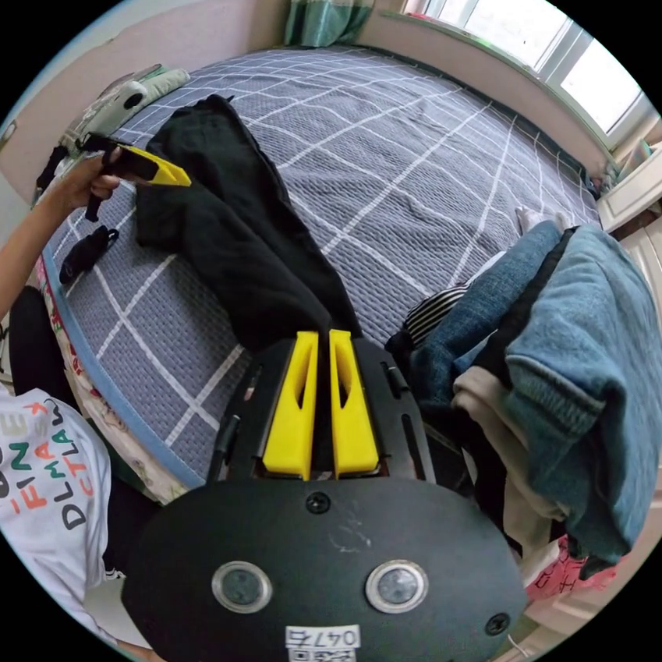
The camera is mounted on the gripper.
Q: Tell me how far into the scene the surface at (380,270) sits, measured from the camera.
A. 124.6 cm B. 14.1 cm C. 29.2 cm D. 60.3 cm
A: C
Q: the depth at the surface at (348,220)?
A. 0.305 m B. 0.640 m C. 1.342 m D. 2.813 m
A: A
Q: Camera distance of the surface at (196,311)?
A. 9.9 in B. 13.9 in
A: A
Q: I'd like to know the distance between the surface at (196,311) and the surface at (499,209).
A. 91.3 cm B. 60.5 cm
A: B
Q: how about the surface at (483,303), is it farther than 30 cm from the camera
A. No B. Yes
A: A
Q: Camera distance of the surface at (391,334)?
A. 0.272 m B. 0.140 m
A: A
